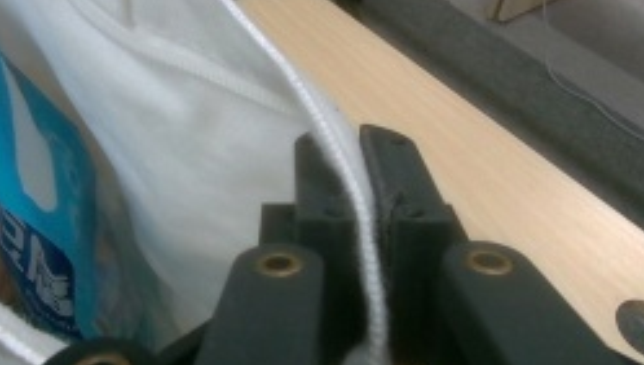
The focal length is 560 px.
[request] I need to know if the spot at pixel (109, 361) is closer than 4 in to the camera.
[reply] yes
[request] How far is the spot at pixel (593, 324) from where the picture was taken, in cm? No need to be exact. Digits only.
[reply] 45
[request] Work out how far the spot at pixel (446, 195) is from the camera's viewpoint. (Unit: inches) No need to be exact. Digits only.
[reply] 20
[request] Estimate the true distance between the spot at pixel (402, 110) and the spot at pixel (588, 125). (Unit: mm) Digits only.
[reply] 1175
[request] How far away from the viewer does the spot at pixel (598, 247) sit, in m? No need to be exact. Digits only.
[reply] 0.49
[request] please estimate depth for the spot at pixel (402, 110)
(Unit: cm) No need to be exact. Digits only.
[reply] 58
